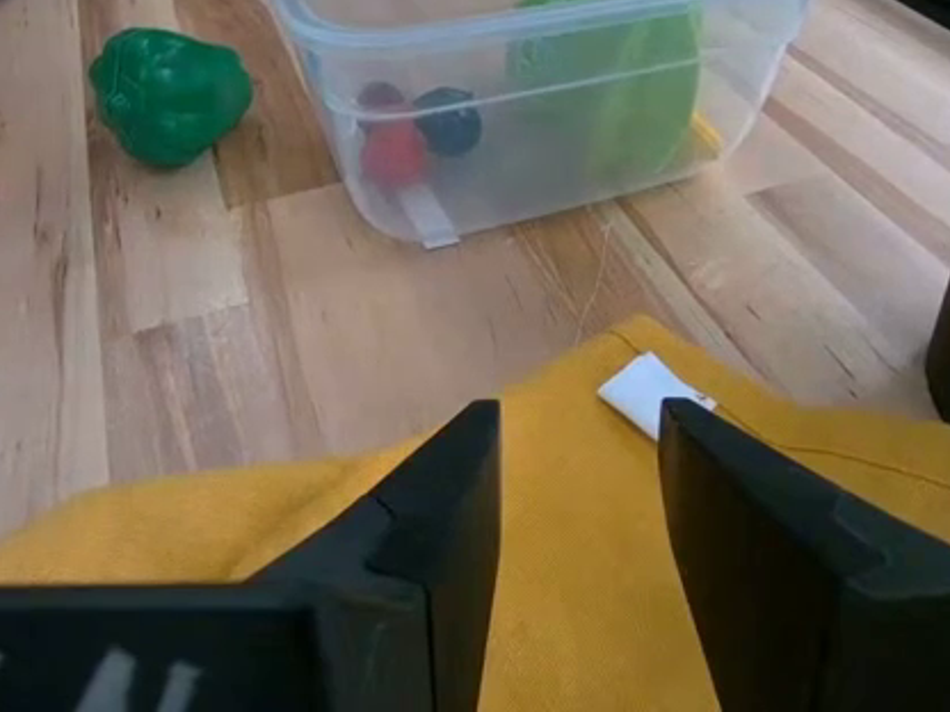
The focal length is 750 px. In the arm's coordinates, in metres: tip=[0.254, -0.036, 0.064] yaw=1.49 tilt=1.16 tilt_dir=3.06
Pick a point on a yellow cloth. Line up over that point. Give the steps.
Yellow cloth: at (592, 640)
Where the gripper would land: (559, 638)
Error right in the image ≈ 0.007 m
Error up in the image ≈ 0.001 m
Image right, in the arm's axes = (cos(yaw), sin(yaw)) = (cos(1.49), sin(1.49)) = (0.081, 0.997)
Image up, in the arm's axes = (-sin(yaw), cos(yaw)) = (-0.997, 0.081)
Move = error right · image right + error up · image up = 0.007 · (0.081, 0.997) + 0.001 · (-0.997, 0.081) = (0.000, 0.007) m
New position = tip + move = (0.254, -0.036) + (0.000, 0.007) = (0.254, -0.029) m
Distance to move = √(0.000² + 0.007²) = 0.007 m
Lined up to begin with (within 0.02 m)? 0.007 < 0.02, so yes
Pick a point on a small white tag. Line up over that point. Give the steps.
Small white tag: at (633, 391)
Where the gripper would land: (559, 638)
Error right in the image ≈ 0.020 m
Error up in the image ≈ 0.058 m
Image right, in the arm's axes = (cos(yaw), sin(yaw)) = (cos(1.49), sin(1.49)) = (0.081, 0.997)
Image up, in the arm's axes = (-sin(yaw), cos(yaw)) = (-0.997, 0.081)
Move = error right · image right + error up · image up = 0.020 · (0.081, 0.997) + 0.058 · (-0.997, 0.081) = (-0.056, 0.025) m
New position = tip + move = (0.254, -0.036) + (-0.056, 0.025) = (0.198, -0.011) m
Distance to move = √((-0.056)² + 0.025²) = 0.061 m
Lined up to begin with (within 0.02 m)? 0.061 ≥ 0.02, so no
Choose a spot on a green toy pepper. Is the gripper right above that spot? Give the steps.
Green toy pepper: at (172, 83)
Where the gripper would land: (559, 638)
Error right in the image ≈ -0.127 m
Error up in the image ≈ 0.171 m
Image right, in the arm's axes = (cos(yaw), sin(yaw)) = (cos(1.49), sin(1.49)) = (0.081, 0.997)
Image up, in the arm's axes = (-sin(yaw), cos(yaw)) = (-0.997, 0.081)
Move = error right · image right + error up · image up = -0.127 · (0.081, 0.997) + 0.171 · (-0.997, 0.081) = (-0.181, -0.113) m
New position = tip + move = (0.254, -0.036) + (-0.181, -0.113) = (0.073, -0.149) m
Distance to move = √((-0.181)² + (-0.113)²) = 0.213 m
Lined up (within 0.02 m)? 0.213 ≥ 0.02, so no
